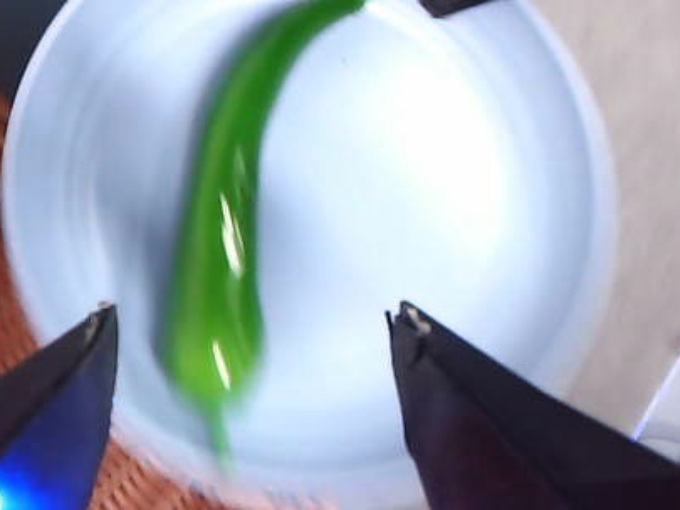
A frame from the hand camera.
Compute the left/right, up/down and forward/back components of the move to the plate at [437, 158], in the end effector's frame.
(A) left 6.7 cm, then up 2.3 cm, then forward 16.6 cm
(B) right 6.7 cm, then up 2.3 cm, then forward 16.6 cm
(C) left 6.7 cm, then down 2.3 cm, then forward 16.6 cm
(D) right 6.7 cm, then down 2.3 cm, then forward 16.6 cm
(D)
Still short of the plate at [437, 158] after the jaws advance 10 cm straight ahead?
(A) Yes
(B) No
(A)
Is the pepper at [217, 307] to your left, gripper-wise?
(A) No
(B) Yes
(B)
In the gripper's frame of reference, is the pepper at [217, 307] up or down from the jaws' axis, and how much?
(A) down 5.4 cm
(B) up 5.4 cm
(A)
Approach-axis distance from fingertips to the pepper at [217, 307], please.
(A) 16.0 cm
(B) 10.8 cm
(B)
